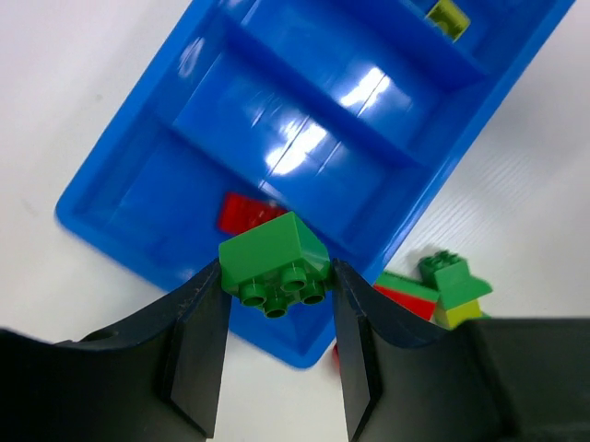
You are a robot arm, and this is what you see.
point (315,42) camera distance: 301 mm
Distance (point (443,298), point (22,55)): 397 mm
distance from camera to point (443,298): 316 mm
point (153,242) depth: 282 mm
